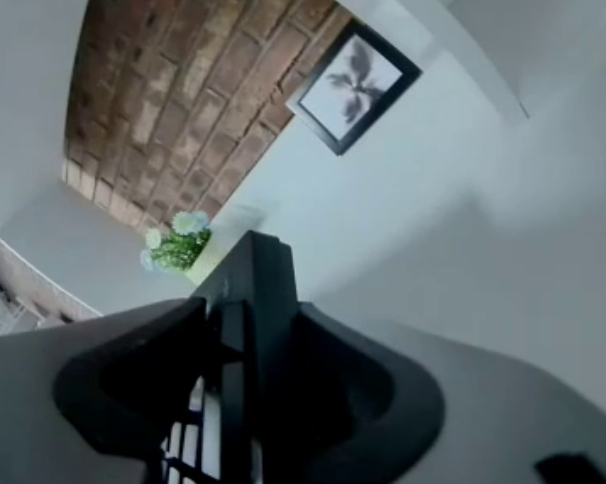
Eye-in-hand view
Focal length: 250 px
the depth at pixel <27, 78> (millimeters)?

189 millimeters.

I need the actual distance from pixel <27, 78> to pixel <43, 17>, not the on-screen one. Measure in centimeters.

10 centimeters.

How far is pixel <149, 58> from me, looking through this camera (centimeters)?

32 centimeters.

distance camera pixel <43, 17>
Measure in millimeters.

142 millimeters.

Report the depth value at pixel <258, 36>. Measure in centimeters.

32 centimeters.

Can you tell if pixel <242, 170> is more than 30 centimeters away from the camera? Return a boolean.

True

